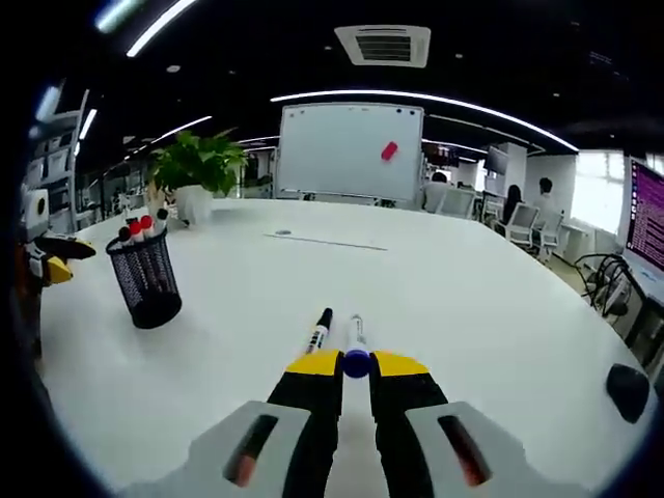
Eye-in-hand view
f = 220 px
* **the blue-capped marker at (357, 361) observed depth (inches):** 4.0
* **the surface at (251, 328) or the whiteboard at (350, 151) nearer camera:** surface at (251, 328)
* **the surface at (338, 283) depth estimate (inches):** 12.5
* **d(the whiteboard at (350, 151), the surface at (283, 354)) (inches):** 51.4
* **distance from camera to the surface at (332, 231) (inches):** 22.7
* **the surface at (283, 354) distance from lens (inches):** 7.0
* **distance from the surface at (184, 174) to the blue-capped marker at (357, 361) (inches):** 29.2
